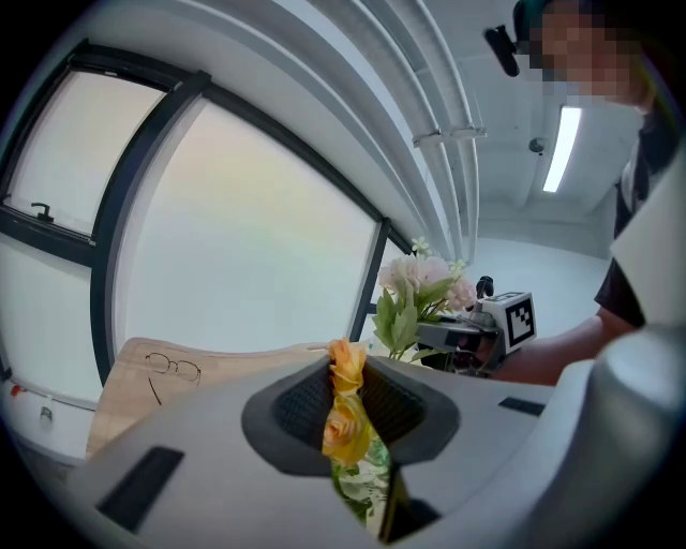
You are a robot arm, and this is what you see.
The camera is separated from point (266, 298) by 880 millimeters.
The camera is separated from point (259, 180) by 737 millimeters.
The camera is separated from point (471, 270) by 2373 millimeters.
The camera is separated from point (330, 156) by 865 millimeters.
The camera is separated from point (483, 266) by 2247 millimeters.
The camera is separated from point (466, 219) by 2530 millimeters.
